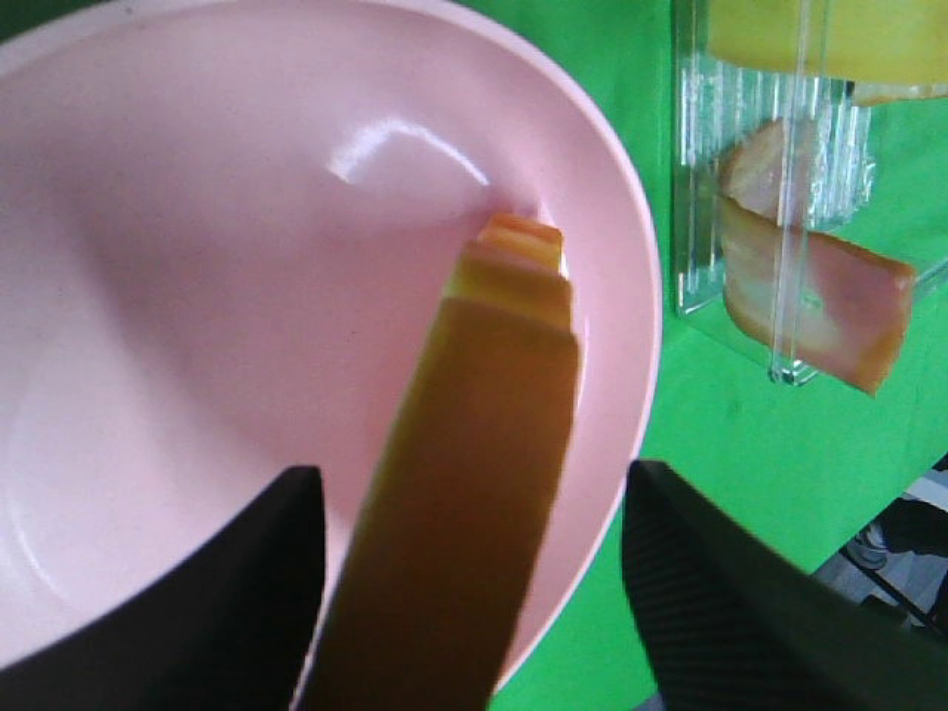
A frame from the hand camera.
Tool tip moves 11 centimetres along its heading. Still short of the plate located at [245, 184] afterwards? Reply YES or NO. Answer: NO.
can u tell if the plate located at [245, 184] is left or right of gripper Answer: Left.
